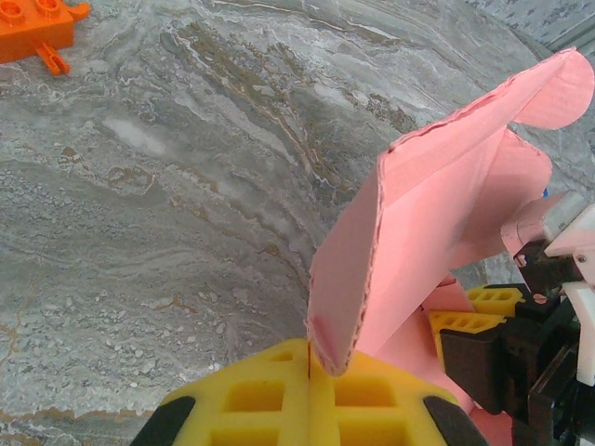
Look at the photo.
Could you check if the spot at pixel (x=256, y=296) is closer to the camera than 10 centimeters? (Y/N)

N.

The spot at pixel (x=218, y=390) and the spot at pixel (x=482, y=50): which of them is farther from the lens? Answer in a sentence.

Depth comparison of the spot at pixel (x=218, y=390) and the spot at pixel (x=482, y=50): the farther is the spot at pixel (x=482, y=50).

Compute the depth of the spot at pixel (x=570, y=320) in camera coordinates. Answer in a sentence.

Along the camera's viewing axis, the spot at pixel (x=570, y=320) is 18.8 centimeters out.

